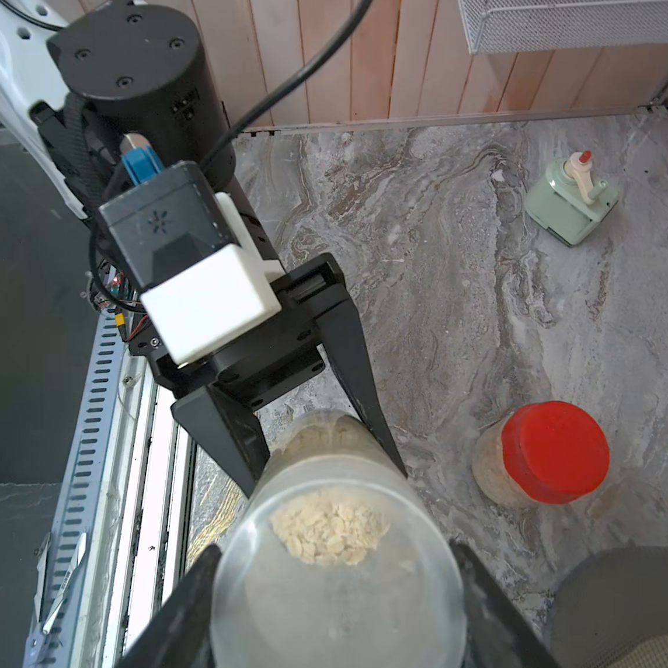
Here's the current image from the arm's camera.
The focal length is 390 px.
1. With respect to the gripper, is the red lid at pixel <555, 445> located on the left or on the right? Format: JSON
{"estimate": "right"}
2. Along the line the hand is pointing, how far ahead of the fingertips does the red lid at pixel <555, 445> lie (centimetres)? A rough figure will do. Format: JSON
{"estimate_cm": 17}
